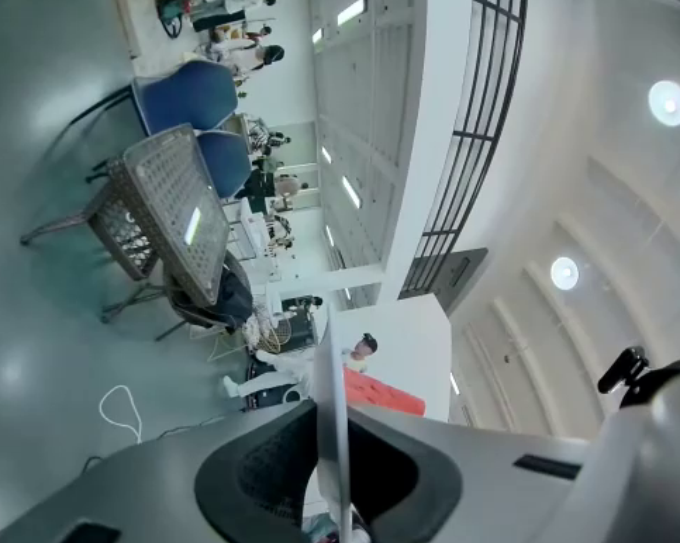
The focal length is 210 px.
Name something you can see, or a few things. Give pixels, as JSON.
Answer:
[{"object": "watermelon", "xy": [382, 393]}, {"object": "plate", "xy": [332, 419]}]

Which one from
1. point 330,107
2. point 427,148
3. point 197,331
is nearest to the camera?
point 197,331

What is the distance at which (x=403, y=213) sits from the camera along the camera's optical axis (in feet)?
8.062

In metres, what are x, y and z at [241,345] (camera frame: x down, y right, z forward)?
(0.866, -1.161, 2.244)

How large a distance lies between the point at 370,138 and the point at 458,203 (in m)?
1.696

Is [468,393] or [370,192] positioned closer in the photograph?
[370,192]

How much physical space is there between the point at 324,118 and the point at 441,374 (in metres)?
6.382

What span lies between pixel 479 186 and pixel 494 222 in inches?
46.28

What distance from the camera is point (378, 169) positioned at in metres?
3.199

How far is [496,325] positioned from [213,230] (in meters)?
6.071

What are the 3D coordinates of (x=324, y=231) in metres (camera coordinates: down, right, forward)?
(-1.393, -0.521, 7.298)

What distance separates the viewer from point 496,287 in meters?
4.354

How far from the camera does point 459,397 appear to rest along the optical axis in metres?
5.349

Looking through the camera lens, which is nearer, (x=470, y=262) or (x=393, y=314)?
(x=393, y=314)

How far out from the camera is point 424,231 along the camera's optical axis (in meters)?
2.967

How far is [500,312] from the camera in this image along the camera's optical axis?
14.660 ft

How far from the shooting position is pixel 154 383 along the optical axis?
0.795 meters

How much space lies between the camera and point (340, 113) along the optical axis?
4177mm
